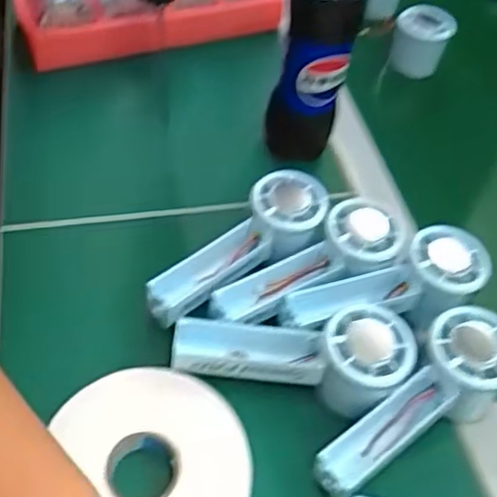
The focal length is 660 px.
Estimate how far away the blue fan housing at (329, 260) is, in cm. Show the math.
Edge pixels: (209, 307), (398, 223)
Actual size ≈ 15.2 cm
Apparent size = √((398 - 209)² + (307 - 223)²) = 207 px
Distance = focal length · actual size / apparent size = 660 · 15.2 / 207 = 48.5 cm
